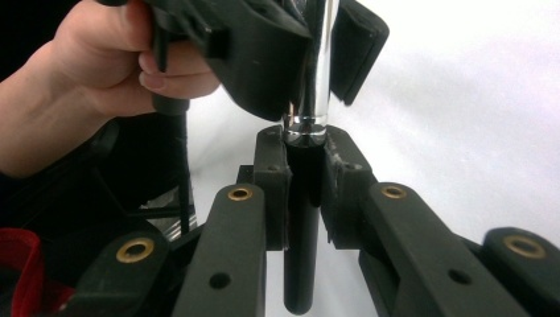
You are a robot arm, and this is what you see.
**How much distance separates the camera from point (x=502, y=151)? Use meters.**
0.150m

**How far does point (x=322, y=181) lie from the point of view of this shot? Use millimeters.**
96mm

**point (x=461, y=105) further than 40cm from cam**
no

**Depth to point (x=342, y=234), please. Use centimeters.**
8.2cm

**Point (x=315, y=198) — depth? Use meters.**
0.099m

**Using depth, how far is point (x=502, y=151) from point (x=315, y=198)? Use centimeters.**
11.8cm

